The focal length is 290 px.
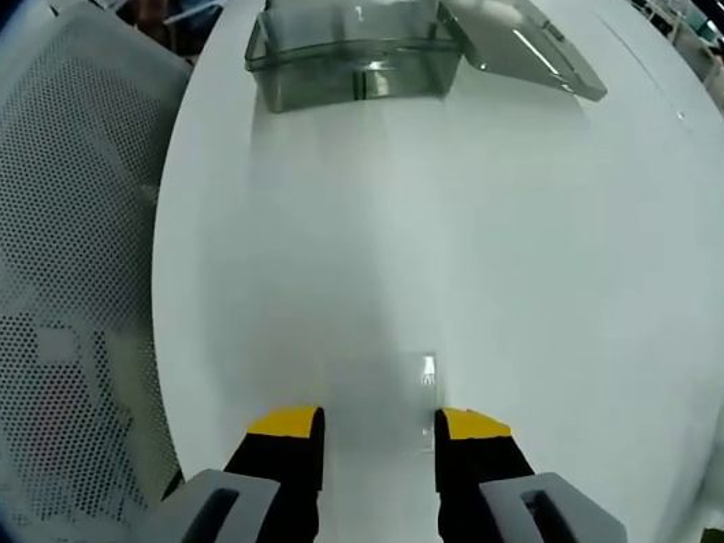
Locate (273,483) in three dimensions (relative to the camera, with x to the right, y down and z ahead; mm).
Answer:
(-24, 54, 57)

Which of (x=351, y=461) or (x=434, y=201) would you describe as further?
(x=434, y=201)

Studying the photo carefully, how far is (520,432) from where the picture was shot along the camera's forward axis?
11.0 cm

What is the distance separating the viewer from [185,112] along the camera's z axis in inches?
6.36

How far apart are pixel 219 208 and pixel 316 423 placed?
11.7 cm

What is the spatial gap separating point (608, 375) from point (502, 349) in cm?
7.7

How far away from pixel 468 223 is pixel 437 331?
0.054 meters

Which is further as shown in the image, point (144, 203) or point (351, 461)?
point (144, 203)

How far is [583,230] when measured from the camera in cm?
13.0

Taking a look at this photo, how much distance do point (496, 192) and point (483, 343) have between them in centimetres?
7.8

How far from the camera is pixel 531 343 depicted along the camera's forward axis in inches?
4.70

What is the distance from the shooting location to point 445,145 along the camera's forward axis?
0.470ft

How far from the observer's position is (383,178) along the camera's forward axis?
14.0 cm

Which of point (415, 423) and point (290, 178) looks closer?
point (415, 423)

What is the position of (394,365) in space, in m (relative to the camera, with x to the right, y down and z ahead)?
(0.014, 0.041, 0.121)

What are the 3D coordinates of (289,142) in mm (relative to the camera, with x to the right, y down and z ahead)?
(-41, -72, 148)

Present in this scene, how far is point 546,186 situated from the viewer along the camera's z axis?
13.6 cm

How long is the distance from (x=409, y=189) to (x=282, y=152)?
7.2 cm

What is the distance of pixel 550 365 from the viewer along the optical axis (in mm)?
116

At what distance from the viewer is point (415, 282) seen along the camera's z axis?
128 millimetres

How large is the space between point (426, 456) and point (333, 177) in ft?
0.468
